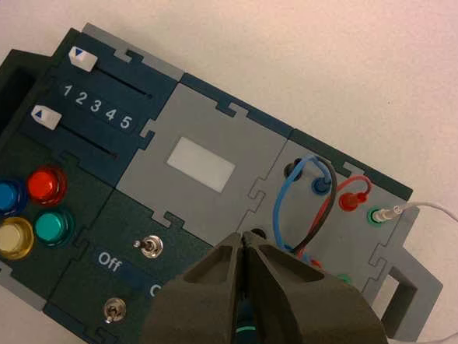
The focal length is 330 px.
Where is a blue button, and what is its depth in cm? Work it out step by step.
Pixel: (1, 198)
Opposite edges: (3, 181), (3, 212)
Size in the image = 212 - 181 = 31 px
Actual size ≈ 2.4 cm
Depth = focal length · actual size / size in the image = 330 · 2.4 / 31 = 25.5 cm
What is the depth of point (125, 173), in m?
0.257
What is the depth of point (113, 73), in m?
0.269
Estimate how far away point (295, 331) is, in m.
0.070
